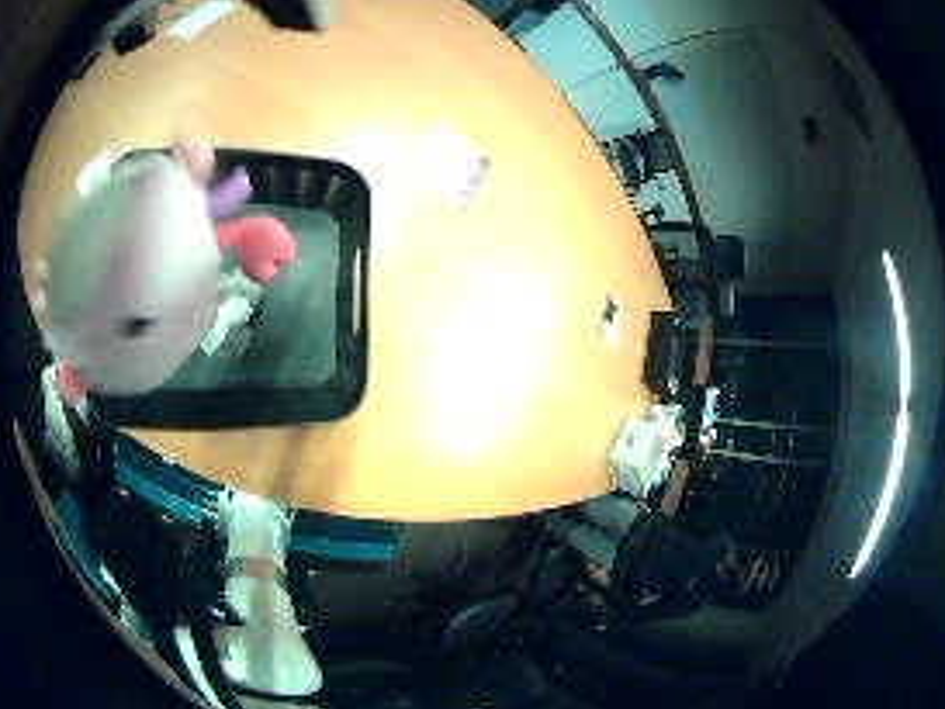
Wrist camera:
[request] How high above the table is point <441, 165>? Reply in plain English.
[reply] It's 0 millimetres up.
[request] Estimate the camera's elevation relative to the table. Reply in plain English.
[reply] The camera is at 418 millimetres.
